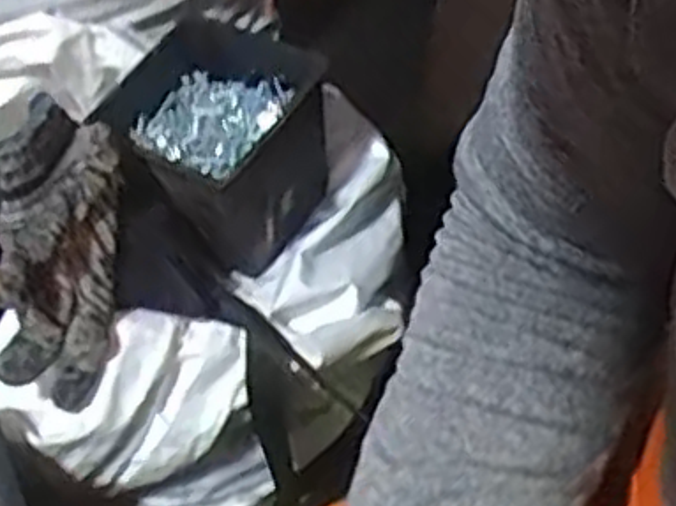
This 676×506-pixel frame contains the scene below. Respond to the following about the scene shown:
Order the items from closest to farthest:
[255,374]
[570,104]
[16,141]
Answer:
[570,104], [16,141], [255,374]

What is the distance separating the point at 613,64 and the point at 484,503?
160 millimetres

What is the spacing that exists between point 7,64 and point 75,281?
20.7 cm

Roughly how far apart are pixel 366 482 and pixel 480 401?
0.054 meters

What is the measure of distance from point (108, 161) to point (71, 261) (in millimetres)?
69

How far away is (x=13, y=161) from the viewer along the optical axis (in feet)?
2.163

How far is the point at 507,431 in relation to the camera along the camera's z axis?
0.375 meters

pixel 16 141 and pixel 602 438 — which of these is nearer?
pixel 602 438

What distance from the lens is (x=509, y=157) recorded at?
38.0 cm

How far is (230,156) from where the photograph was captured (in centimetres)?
72.8

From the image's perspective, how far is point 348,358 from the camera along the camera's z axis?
2.459 ft

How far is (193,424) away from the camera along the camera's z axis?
688mm

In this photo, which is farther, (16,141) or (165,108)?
(165,108)

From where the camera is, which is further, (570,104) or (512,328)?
(512,328)

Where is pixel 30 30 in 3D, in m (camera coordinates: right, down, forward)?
(-0.221, -0.160, 0.755)

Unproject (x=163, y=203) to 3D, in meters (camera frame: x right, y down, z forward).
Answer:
(-0.116, -0.033, 0.699)

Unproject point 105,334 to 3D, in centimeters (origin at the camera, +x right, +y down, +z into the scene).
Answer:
(-15.1, 5.3, 67.5)

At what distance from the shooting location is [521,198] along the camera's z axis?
0.386 meters

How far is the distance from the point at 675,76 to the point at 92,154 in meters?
0.482

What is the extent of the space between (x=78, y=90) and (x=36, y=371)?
236 mm

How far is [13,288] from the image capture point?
2.030ft

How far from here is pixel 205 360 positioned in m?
0.704

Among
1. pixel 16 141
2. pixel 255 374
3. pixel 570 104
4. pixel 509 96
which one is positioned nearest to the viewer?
pixel 570 104
